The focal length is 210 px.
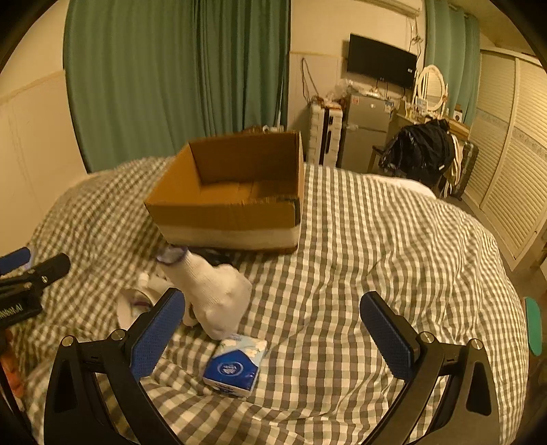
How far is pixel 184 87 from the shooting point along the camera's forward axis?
4.335 feet

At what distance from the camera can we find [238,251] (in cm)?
27.6

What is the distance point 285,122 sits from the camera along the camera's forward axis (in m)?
1.706

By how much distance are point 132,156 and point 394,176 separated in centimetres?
144.1

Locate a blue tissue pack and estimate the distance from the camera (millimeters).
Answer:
(236, 364), 154 millimeters

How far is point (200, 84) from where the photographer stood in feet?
4.467

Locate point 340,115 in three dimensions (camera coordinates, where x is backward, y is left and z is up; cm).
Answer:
(-129.6, -48.9, 80.9)

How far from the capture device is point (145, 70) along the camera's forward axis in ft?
2.681

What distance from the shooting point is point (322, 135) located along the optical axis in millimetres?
1427

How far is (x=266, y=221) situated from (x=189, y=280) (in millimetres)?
98

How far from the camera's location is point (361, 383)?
146 millimetres

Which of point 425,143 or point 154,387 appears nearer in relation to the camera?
point 154,387

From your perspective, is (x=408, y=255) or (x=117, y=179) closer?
(x=408, y=255)

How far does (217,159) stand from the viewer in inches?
13.20

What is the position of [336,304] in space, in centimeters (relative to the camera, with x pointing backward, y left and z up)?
(-22.4, -7.4, -8.7)

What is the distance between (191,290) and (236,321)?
0.196 feet

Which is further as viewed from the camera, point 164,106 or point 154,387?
point 164,106

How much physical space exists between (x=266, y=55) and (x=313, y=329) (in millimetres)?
1866
